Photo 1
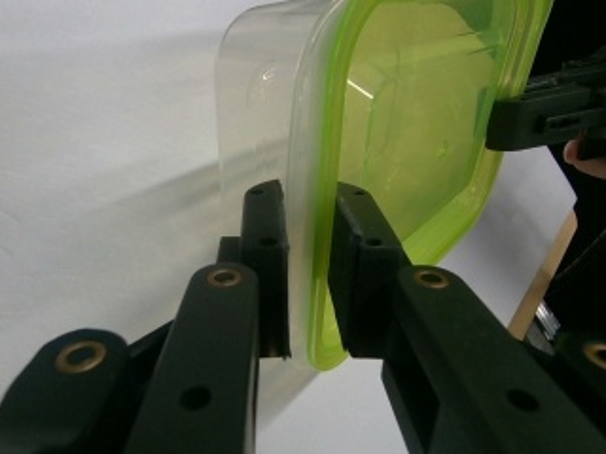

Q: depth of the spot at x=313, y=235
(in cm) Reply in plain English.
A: From where the picture was taken, the spot at x=313, y=235 is about 10.2 cm away.
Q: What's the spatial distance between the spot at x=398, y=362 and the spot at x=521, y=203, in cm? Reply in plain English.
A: The spot at x=521, y=203 lies at a distance from the spot at x=398, y=362 of about 31.2 cm.
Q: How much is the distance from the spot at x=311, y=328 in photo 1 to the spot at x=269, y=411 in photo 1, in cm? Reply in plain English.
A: The actual distance between the spot at x=311, y=328 in photo 1 and the spot at x=269, y=411 in photo 1 is close to 5.0 cm.
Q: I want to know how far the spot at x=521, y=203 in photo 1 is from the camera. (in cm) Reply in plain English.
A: Measured from the camera, the spot at x=521, y=203 in photo 1 is 34.1 cm away.
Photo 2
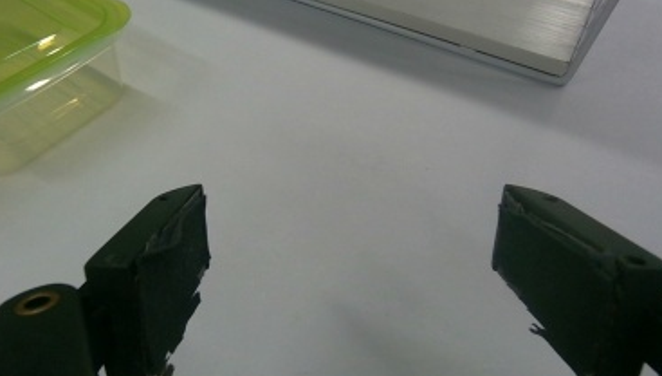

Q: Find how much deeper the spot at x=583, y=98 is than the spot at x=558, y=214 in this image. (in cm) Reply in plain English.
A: With the spot at x=558, y=214 set to zero depth, the spot at x=583, y=98 sits at 14.2 cm.
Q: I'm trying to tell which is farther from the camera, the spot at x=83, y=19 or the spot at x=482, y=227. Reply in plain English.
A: When the spot at x=83, y=19 and the spot at x=482, y=227 are compared by camera distance, the farther is the spot at x=83, y=19.
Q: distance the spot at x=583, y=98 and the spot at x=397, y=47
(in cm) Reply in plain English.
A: In the real scene, the spot at x=583, y=98 and the spot at x=397, y=47 are separated by 11.0 cm, point to point.
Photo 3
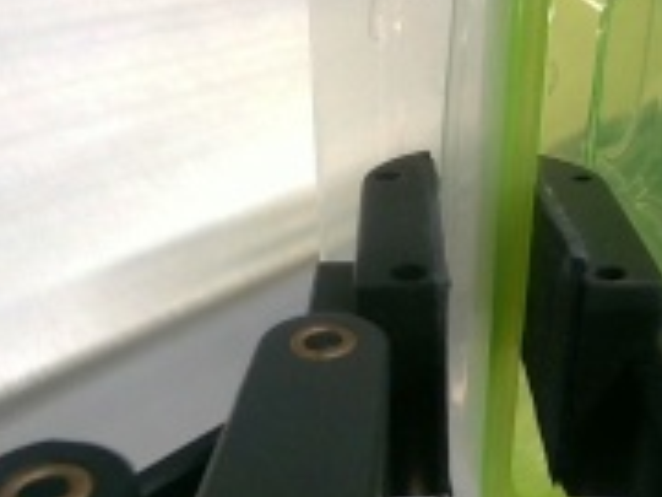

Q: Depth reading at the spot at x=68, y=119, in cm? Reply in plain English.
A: The spot at x=68, y=119 sits 38.0 cm from the camera.
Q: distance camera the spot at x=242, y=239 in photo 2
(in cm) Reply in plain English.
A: The camera's distance to the spot at x=242, y=239 in photo 2 comes out to 17.0 cm.
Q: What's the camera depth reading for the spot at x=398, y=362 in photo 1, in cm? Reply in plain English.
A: The spot at x=398, y=362 in photo 1 lies at roughly 7.6 cm from the camera.
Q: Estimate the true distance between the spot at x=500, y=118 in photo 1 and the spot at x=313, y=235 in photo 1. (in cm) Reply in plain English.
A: The real-world distance between the spot at x=500, y=118 in photo 1 and the spot at x=313, y=235 in photo 1 is approximately 13.1 cm.
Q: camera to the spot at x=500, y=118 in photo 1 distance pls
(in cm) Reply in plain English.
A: The image puts the spot at x=500, y=118 in photo 1 at a depth of 18.8 cm.
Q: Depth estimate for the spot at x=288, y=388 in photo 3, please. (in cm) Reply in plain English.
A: The camera's distance to the spot at x=288, y=388 in photo 3 comes out to 6.9 cm.
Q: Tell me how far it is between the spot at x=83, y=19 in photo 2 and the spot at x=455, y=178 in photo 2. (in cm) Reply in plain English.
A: The Euclidean distance from the spot at x=83, y=19 in photo 2 to the spot at x=455, y=178 in photo 2 measures 21.0 cm.
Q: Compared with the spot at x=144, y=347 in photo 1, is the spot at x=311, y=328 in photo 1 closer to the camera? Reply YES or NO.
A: NO
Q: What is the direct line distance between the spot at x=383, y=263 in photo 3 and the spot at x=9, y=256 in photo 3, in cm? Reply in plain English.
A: A string stretched from the spot at x=383, y=263 in photo 3 to the spot at x=9, y=256 in photo 3 would measure 29.4 cm.
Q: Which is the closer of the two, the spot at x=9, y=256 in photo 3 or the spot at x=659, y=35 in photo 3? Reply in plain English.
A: Weighing the spot at x=9, y=256 in photo 3 against the spot at x=659, y=35 in photo 3 for camera distance, the nearer is the spot at x=659, y=35 in photo 3.
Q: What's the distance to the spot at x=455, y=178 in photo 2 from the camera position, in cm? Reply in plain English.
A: The spot at x=455, y=178 in photo 2 sits 19.0 cm from the camera.
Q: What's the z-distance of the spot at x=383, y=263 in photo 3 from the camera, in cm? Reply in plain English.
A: The distance between the lens and the spot at x=383, y=263 in photo 3 is 8.5 cm.
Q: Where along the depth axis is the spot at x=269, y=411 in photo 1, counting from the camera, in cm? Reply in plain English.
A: The distance from the camera to the spot at x=269, y=411 in photo 1 is 14.4 cm.
